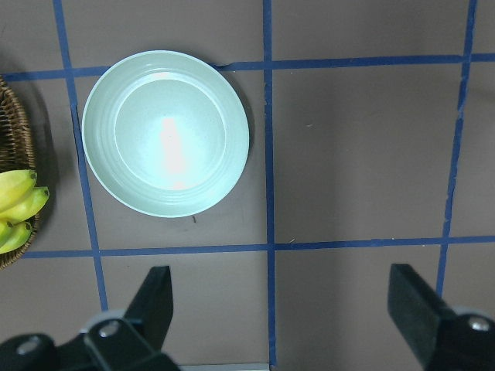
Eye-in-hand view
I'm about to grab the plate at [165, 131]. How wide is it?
20 centimeters

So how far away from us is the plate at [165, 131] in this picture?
44 centimeters

